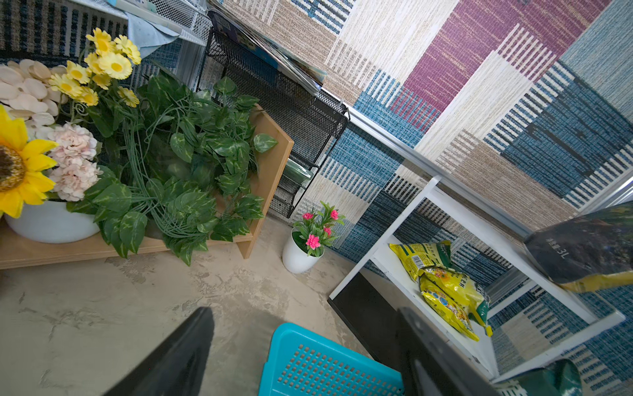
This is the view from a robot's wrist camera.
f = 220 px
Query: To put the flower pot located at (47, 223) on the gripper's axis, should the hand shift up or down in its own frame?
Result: In gripper coordinates, pointing straight at the flower pot located at (47, 223) requires the gripper to move down.
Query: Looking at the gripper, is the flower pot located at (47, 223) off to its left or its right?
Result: Easy: left.
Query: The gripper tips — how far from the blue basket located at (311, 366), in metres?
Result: Approximately 0.323 m.
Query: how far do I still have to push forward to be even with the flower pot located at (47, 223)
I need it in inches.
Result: I'd say 6.6 in.
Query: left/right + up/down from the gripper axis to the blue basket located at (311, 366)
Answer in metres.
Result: Go 0.008 m to the right and 0.295 m down.
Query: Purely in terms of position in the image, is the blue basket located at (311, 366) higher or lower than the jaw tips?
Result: The blue basket located at (311, 366) is lower in the image.
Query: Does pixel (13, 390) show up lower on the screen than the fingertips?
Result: Yes.
